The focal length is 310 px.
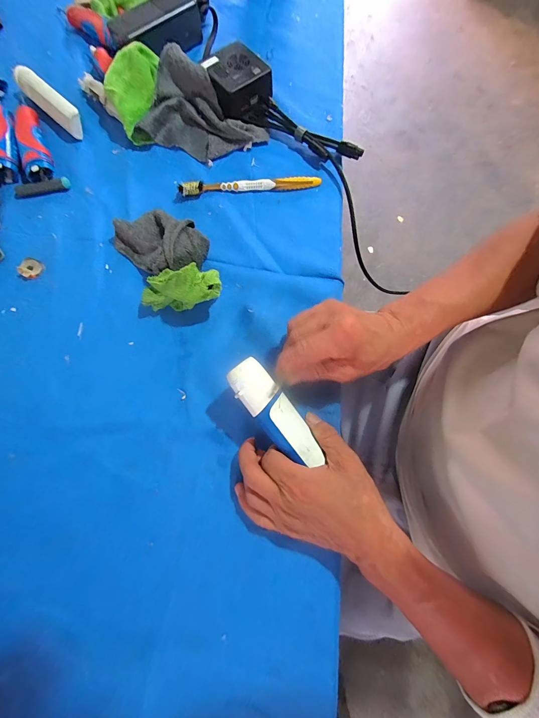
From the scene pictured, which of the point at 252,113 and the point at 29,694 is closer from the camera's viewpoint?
the point at 29,694

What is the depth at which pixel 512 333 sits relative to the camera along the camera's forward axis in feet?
1.091

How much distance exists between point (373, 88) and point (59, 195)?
1.405m

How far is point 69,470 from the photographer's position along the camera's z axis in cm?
31.2

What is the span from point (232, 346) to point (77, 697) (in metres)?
0.341

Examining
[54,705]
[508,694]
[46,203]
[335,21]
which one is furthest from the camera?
[335,21]

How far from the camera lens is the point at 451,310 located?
30.5cm

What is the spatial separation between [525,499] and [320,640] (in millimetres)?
215

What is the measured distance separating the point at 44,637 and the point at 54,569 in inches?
2.07

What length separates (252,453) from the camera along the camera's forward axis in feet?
0.984

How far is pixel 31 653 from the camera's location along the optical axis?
0.272 metres

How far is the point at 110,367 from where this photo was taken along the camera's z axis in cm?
34.3

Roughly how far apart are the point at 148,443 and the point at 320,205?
35.6cm

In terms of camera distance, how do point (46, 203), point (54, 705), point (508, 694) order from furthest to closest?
point (46, 203)
point (54, 705)
point (508, 694)

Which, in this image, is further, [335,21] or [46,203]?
[335,21]

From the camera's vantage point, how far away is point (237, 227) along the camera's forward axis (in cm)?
39.2

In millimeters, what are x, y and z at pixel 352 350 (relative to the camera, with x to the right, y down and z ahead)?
(72, -8, 267)

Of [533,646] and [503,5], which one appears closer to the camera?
[533,646]

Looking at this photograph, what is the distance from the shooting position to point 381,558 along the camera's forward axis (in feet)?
0.821

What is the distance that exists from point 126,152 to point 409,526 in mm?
610

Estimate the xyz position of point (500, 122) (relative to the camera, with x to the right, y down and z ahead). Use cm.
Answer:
(92.7, -95.1, 122.5)

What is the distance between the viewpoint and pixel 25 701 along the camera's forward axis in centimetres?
26.1

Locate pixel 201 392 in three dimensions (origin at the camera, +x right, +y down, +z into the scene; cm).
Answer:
(-7.5, 3.7, 33.7)
